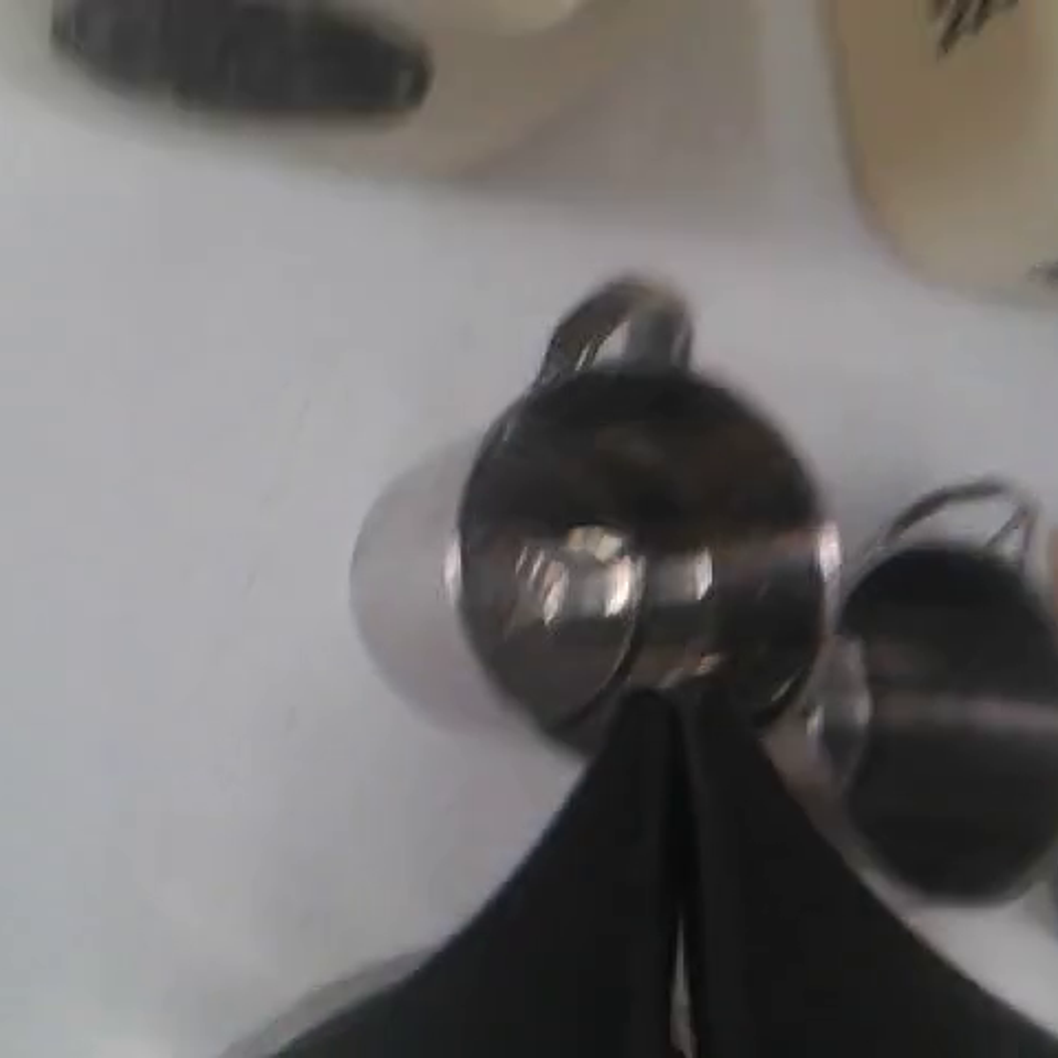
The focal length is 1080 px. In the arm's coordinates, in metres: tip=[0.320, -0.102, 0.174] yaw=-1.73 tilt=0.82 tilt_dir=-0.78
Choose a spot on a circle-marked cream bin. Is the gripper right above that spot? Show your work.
Circle-marked cream bin: pixel (404, 87)
Spot straight below the gripper: (310, 780)
Gap right in the picture ≈ -0.008 m (measured parallel to the ground, though from here the point appears right of the landing spot)
Gap up in the picture ≈ 0.139 m
Picture right, in the arm's axes = (cos(yaw), sin(yaw)) = (cos(-1.73), sin(-1.73)) = (-0.159, -0.987)
Picture up, in the arm's axes = (-sin(yaw), cos(yaw)) = (0.987, -0.159)
Move = gap right × picture right + gap up × picture up = -0.008 × (-0.159, -0.987) + 0.139 × (0.987, -0.159) = (0.138, -0.014) m
Goal = tip + move = (0.320, -0.102) + (0.138, -0.014) = (0.458, -0.116) m
Distance to move = √(0.138² + (-0.014)²) = 0.139 m
Lined up (within 0.02 m)? 0.139 ≥ 0.02, so no
